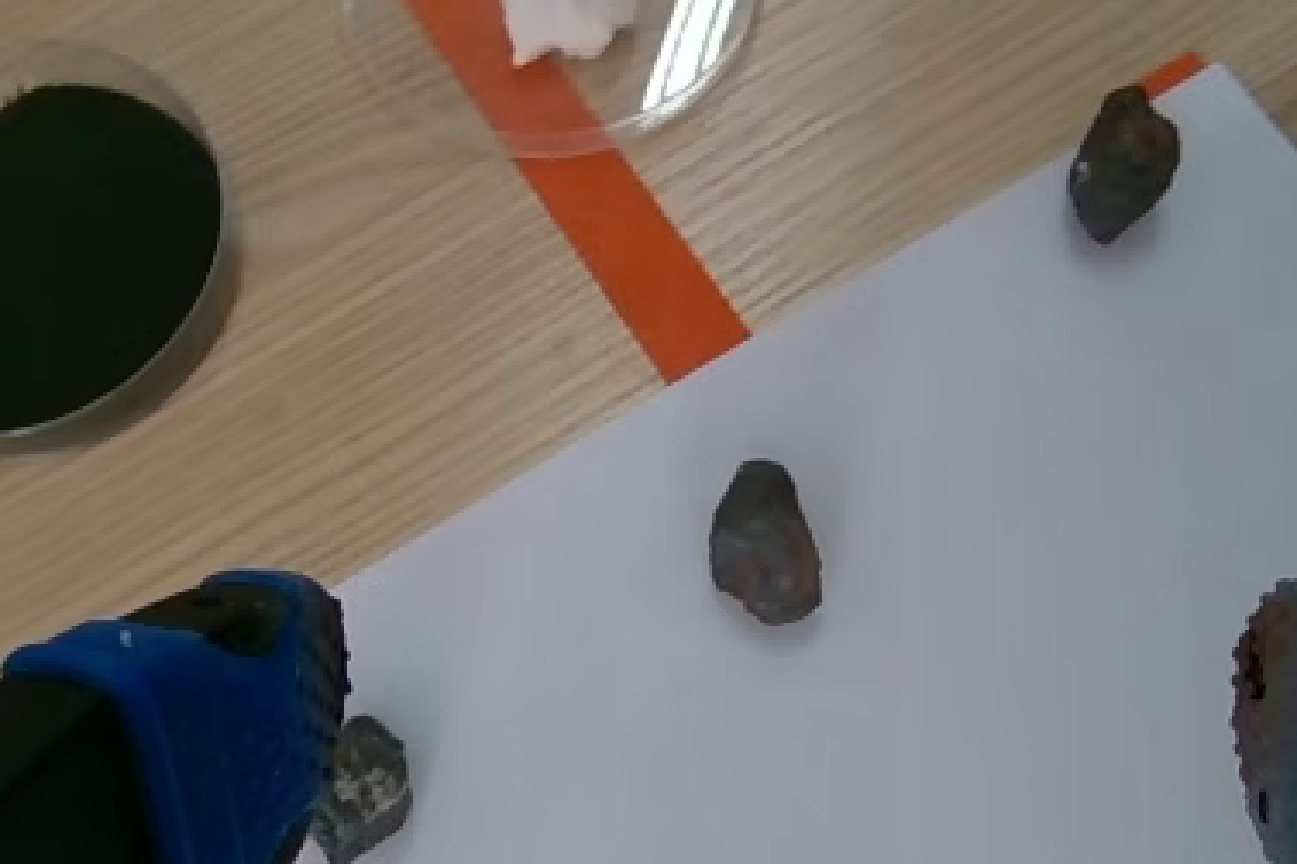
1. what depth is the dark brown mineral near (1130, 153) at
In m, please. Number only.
0.256
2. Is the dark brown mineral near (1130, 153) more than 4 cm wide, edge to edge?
no
